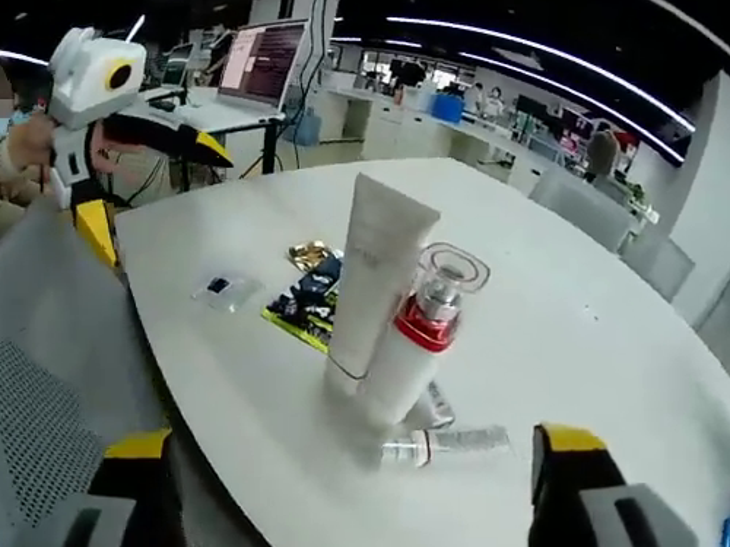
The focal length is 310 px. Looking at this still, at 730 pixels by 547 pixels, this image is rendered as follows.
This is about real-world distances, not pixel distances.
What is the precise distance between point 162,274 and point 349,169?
54.1cm

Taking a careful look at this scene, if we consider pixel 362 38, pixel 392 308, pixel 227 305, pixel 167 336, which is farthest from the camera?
pixel 362 38

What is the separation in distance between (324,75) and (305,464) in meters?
3.974

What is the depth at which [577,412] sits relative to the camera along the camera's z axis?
11.20 inches

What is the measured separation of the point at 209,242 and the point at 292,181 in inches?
10.99

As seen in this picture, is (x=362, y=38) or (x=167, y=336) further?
(x=362, y=38)

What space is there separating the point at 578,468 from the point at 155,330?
0.352m

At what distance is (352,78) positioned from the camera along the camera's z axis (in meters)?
3.277

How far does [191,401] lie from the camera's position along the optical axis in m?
0.219

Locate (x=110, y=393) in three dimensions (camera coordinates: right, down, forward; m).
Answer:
(-0.240, 0.108, 0.198)

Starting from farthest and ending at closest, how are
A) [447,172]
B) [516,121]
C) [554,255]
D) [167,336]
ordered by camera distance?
1. [516,121]
2. [447,172]
3. [554,255]
4. [167,336]

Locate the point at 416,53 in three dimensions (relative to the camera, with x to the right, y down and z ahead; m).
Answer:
(0.992, -4.165, 4.642)

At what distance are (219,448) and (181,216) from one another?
398mm

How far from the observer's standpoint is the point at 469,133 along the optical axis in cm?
232.6

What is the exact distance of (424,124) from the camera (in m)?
2.514

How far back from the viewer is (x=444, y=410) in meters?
0.236

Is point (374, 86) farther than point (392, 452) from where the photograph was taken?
Yes

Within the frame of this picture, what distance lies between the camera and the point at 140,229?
1.316 feet

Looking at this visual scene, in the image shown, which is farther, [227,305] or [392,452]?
[227,305]

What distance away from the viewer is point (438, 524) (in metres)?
0.175

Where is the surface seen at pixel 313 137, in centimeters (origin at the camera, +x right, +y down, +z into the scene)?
(-59.9, -161.7, 336.3)

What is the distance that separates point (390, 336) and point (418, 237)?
0.063m

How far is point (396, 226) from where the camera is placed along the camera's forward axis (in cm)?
17.3
